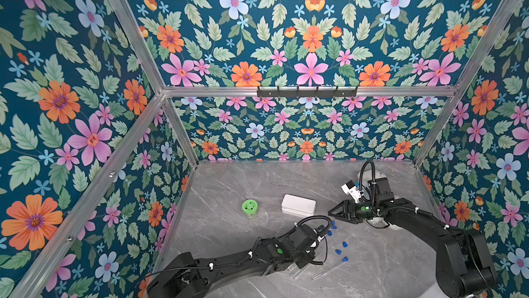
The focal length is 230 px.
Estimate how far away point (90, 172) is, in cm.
65.3
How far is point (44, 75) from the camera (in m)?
0.534
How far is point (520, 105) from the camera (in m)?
0.705
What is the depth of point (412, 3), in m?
0.732
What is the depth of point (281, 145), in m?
1.191
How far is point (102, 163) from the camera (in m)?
0.686
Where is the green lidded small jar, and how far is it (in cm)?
(249, 207), 99.3 cm
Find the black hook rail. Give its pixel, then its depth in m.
(336, 92), 0.934 m
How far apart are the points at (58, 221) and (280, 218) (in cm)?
68.2
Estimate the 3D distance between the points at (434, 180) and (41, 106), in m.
1.404
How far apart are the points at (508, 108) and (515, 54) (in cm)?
16.1
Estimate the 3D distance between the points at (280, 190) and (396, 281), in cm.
60.6
